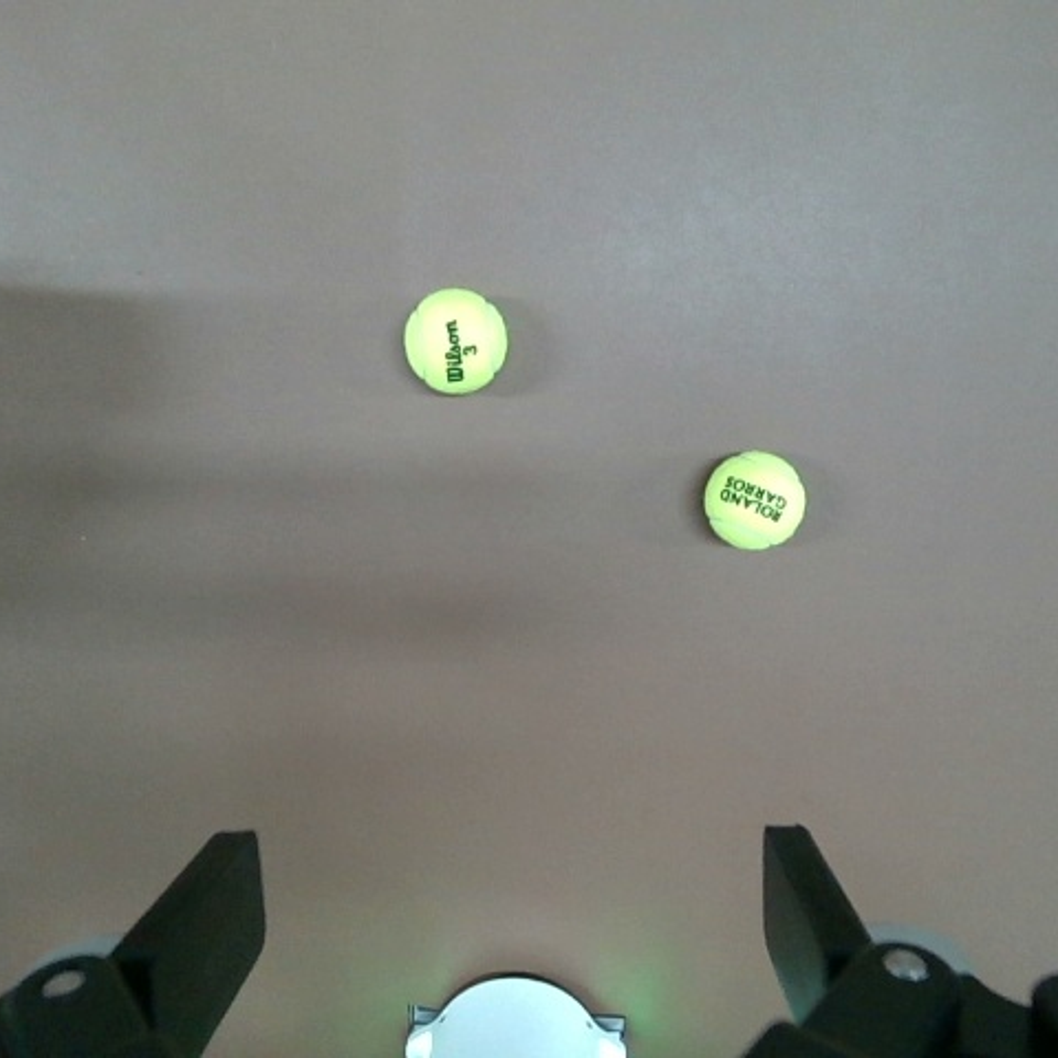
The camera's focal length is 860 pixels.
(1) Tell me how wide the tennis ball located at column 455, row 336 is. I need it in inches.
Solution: Best guess: 2.6 in.
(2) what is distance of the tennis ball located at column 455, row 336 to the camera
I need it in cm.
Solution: Roughly 54.8 cm.
